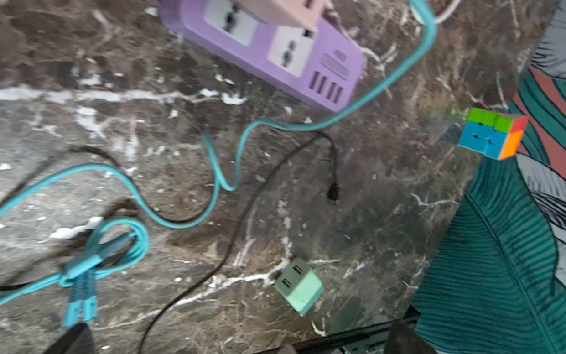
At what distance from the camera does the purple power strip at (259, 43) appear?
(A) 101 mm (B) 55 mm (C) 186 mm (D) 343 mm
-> (C) 186 mm
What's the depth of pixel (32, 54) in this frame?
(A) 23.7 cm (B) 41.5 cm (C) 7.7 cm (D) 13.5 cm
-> (D) 13.5 cm
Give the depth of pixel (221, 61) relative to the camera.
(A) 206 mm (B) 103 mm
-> (A) 206 mm
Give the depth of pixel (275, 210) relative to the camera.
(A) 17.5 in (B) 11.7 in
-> (B) 11.7 in
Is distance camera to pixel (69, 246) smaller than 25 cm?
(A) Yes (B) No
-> (A) Yes
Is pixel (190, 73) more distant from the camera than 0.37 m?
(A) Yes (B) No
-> (B) No
